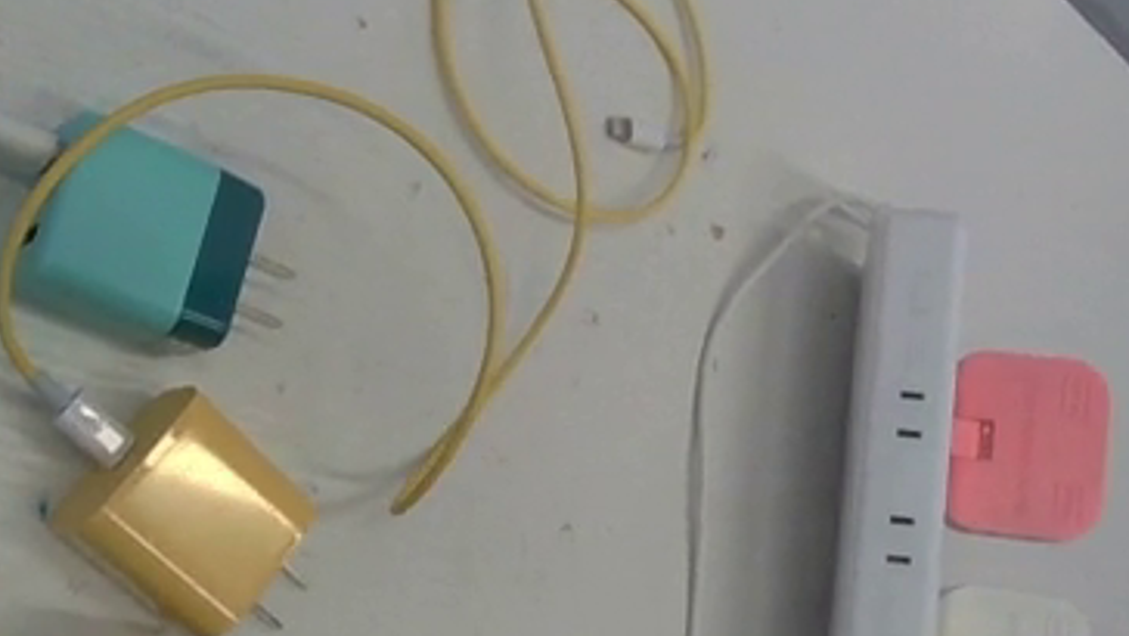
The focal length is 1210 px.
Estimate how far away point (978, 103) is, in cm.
54.6
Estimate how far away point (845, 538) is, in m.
0.399
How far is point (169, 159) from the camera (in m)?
0.265
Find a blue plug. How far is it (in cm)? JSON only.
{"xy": [138, 252], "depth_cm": 26.0}
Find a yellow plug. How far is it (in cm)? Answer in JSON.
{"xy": [193, 516], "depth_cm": 26.8}
